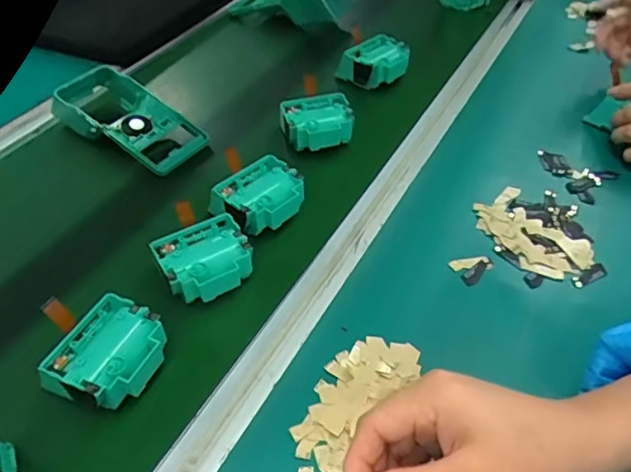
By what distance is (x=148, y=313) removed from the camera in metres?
0.404

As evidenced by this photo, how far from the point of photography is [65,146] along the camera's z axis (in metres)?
0.718

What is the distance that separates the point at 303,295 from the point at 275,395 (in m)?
0.094

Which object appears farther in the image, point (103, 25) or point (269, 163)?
point (103, 25)

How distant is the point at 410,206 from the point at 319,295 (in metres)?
0.133

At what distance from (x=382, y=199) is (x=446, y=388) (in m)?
0.290

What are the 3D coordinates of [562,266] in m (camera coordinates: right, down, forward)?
(0.216, 0.027, 0.471)

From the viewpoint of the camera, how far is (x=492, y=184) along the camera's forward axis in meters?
0.550

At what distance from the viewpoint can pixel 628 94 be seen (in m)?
0.568

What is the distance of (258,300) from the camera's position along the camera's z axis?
0.489 metres

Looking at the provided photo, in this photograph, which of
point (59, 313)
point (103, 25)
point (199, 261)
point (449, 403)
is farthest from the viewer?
point (103, 25)

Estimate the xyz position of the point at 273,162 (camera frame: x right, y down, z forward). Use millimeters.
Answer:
(-41, -72, 528)

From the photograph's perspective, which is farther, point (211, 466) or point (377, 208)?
point (377, 208)

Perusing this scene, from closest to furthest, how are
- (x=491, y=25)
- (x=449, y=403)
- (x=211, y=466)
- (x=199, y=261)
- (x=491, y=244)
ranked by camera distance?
(x=449, y=403) < (x=211, y=466) < (x=199, y=261) < (x=491, y=244) < (x=491, y=25)

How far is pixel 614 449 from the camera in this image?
0.903 feet

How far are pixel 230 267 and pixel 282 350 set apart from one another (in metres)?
0.079

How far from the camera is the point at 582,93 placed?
701 millimetres

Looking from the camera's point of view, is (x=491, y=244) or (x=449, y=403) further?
(x=491, y=244)

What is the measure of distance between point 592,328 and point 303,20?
1.922 ft

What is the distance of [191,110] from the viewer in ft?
2.690

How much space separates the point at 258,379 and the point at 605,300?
28.9cm

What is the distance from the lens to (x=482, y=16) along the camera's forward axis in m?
0.781

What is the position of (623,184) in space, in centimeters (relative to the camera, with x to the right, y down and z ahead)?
(31.6, -5.3, 55.4)
